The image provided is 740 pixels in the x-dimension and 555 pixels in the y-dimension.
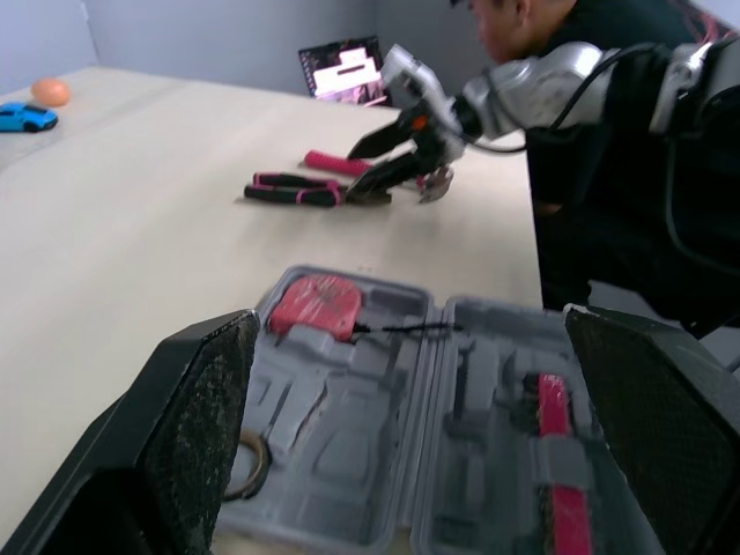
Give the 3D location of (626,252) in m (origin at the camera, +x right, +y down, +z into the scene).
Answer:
(0.468, -0.051, 0.841)

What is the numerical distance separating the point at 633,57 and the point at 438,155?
17.3 cm

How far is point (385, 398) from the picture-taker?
0.888 ft

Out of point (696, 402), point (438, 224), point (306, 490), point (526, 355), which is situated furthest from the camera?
point (438, 224)

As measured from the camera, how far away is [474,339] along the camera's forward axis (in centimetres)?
31.7

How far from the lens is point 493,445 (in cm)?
25.5

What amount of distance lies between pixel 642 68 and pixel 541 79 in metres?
0.07

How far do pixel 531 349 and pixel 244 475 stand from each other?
0.20m

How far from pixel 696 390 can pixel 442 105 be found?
0.38 meters

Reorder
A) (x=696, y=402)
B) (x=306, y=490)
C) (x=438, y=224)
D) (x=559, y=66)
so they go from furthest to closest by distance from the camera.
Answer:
1. (x=438, y=224)
2. (x=559, y=66)
3. (x=306, y=490)
4. (x=696, y=402)

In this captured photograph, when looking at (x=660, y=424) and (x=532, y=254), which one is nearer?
(x=660, y=424)

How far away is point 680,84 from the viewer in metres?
0.34

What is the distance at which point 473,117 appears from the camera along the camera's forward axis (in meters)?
0.42

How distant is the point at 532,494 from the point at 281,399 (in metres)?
0.14

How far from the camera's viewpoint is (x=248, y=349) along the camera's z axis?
0.320 feet

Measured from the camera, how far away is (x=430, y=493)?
0.22 metres

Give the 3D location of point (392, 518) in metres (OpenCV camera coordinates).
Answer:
(0.009, 0.111, 0.211)

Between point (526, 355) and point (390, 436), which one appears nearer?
point (390, 436)

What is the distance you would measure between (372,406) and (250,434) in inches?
2.77

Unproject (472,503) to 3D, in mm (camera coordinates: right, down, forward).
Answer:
(50, 113, 230)

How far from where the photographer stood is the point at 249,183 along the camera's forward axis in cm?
49.5

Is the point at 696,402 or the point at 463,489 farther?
the point at 463,489

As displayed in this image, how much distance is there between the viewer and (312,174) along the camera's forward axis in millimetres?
526
